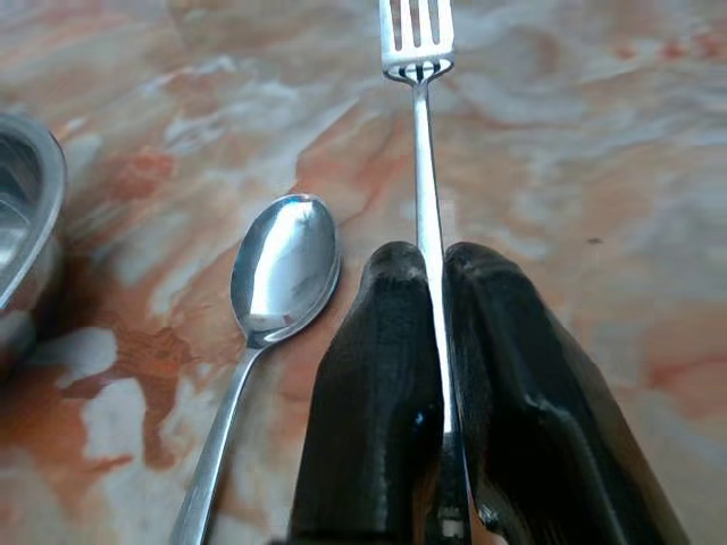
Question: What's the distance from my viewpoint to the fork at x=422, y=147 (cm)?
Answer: Roughly 14.2 centimeters

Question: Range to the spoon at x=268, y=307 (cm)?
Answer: Roughly 14.3 centimeters

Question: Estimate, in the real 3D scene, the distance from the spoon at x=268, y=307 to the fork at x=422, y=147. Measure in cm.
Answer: Roughly 6.8 centimeters

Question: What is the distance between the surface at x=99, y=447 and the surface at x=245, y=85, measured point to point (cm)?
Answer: Roughly 20.5 centimeters

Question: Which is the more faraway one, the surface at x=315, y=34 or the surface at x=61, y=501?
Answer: The surface at x=315, y=34

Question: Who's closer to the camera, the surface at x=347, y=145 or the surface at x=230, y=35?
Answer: The surface at x=347, y=145

